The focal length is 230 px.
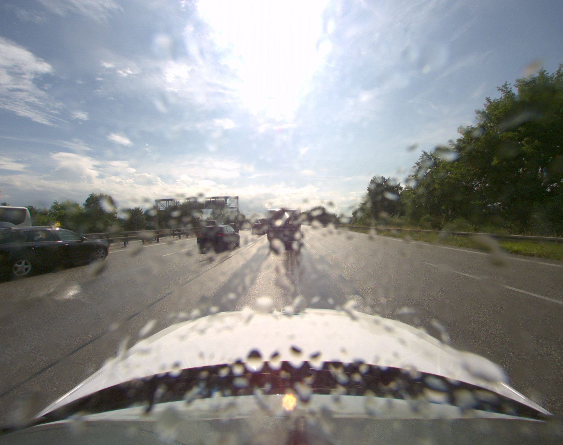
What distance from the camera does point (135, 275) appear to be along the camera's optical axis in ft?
22.9

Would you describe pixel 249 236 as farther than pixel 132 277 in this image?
Yes

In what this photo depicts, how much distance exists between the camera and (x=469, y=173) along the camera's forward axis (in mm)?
16182

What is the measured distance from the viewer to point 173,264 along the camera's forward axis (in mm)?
8648

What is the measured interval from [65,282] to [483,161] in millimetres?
22077

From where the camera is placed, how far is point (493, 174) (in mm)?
16717

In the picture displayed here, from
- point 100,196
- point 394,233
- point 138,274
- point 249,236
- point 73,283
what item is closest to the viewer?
point 73,283

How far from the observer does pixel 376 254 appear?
34.3 ft

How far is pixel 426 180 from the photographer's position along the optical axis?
72.6 ft

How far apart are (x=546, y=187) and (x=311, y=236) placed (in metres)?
16.3

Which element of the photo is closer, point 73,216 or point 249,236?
point 249,236

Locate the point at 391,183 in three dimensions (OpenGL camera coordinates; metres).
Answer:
(17.46, 6.20, -36.72)

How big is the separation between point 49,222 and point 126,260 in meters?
19.3

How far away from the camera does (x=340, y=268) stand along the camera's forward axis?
746cm

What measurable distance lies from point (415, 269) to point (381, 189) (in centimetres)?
3205

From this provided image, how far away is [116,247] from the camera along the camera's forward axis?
1639 centimetres

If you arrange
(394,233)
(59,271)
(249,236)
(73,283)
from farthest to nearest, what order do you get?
(249,236)
(394,233)
(59,271)
(73,283)

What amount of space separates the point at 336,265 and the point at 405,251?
520 centimetres

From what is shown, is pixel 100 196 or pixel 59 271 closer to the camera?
pixel 59 271

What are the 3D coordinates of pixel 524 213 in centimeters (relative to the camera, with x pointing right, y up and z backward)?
(1533, 54, -1450)

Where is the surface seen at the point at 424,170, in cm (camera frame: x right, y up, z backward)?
(1586, 565, -2546)

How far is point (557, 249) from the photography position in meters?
8.96

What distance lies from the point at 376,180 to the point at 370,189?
1.83 m
